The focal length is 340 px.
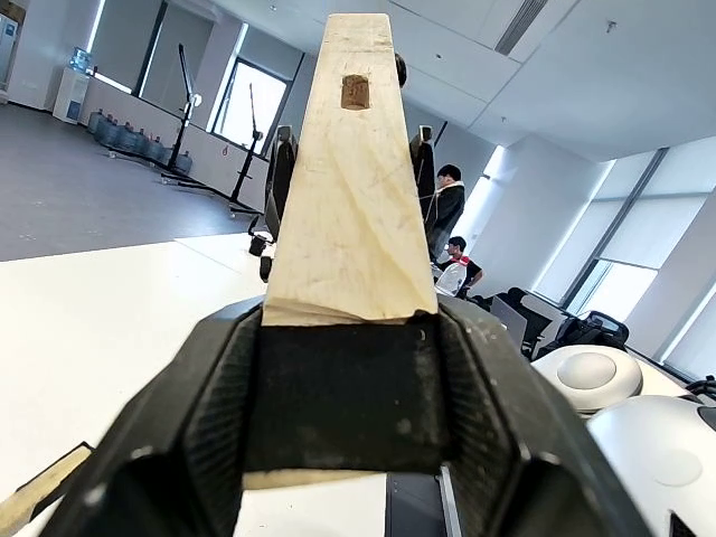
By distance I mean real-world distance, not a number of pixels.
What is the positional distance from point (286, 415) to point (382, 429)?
20mm

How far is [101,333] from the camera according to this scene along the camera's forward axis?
1.638 feet

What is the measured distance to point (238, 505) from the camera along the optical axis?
6.8cm

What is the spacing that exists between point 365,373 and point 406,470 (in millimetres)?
20

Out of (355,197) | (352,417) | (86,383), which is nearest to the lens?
(352,417)

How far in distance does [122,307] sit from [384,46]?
2.012ft

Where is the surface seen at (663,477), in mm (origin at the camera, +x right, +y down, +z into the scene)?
(149, 93, 163)

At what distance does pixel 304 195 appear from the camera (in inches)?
3.88

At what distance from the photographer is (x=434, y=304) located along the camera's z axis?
0.08 meters

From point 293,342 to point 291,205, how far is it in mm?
41

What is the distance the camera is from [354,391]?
0.07 meters

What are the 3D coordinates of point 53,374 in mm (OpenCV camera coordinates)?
(-358, 103, 396)

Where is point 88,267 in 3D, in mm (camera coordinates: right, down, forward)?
(-506, -36, 639)

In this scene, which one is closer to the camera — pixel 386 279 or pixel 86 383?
pixel 386 279

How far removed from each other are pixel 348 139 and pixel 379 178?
0.02 metres

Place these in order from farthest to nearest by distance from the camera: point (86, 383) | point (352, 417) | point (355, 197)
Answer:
point (86, 383), point (355, 197), point (352, 417)

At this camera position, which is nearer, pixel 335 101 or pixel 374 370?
pixel 374 370

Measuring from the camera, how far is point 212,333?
6.9 cm

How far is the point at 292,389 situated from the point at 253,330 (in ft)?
0.05

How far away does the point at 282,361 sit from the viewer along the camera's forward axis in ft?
0.25

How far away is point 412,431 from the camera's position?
0.228 feet

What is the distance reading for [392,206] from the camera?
9.5 centimetres
